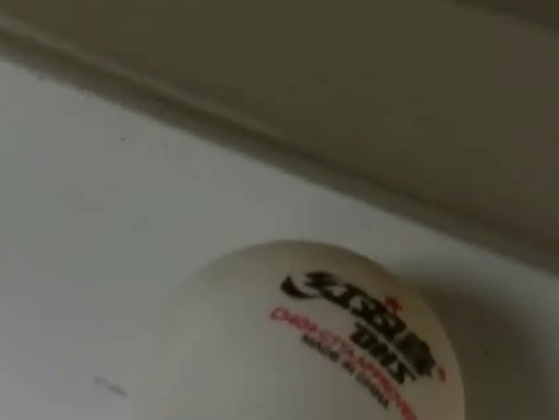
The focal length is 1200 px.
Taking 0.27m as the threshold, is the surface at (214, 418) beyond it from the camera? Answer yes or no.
No.
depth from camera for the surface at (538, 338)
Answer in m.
About 0.167m.
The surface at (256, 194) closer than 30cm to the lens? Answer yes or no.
Yes.
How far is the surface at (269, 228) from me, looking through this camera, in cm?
About 17.4cm.
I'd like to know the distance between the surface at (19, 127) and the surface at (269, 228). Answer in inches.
About 1.6in.
